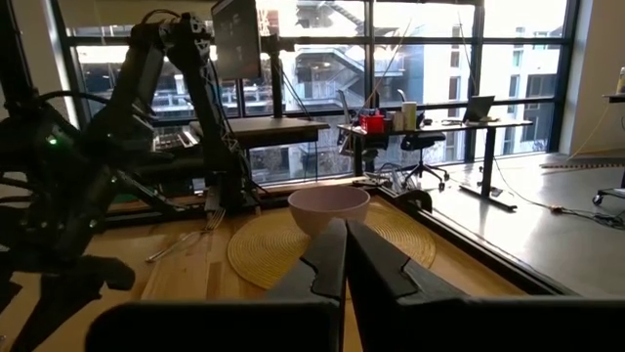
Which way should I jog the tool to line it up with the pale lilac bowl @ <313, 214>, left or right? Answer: left
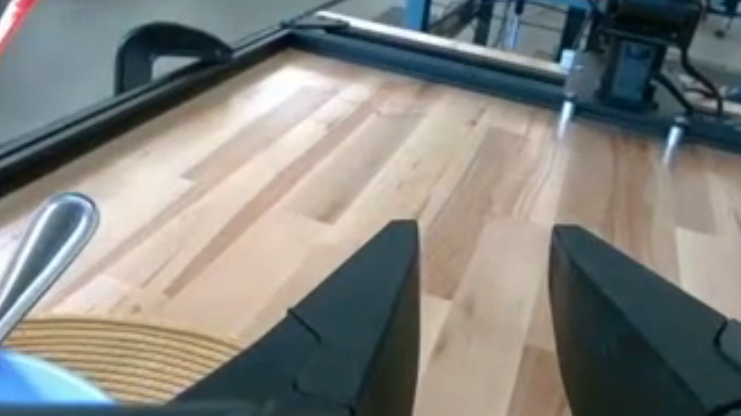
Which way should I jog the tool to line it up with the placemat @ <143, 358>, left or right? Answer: left
